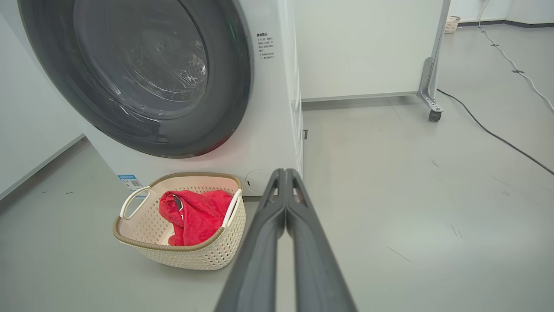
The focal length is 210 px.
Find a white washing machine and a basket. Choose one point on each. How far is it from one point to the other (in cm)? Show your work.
White washing machine: at (172, 70), depth ≈ 47.9 cm
Basket: at (143, 231), depth ≈ 53.5 cm
Difference in the image plane ≈ 39.8 cm
Depth difference = 53.5 - 47.9 = 5.6 cm
Distance = sqrt(difference in the image plane^2 + depth difference^2) = sqrt(39.8^2 + 5.6^2) = 40.2 cm
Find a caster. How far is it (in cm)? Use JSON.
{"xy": [433, 114], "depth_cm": 86.9}
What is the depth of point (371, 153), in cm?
78.0
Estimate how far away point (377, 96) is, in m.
1.017
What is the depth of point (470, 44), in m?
1.663
